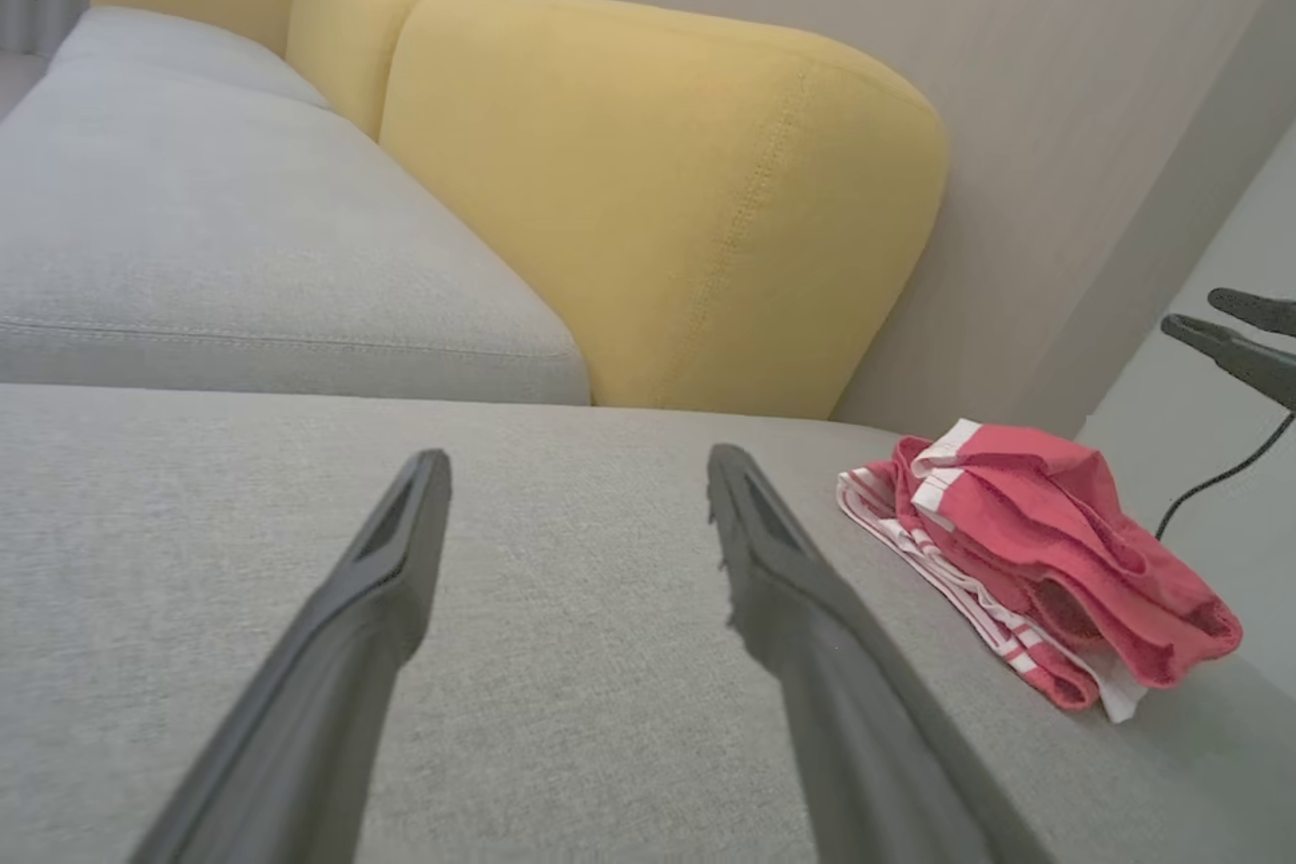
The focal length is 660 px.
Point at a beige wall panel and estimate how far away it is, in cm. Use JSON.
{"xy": [1053, 103], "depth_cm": 63.6}
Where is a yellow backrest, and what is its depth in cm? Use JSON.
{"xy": [654, 196], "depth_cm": 65.4}
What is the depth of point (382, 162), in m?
1.037
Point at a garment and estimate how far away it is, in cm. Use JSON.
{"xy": [1053, 544], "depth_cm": 31.4}
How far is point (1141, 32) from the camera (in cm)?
57.3
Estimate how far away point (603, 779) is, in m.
0.198
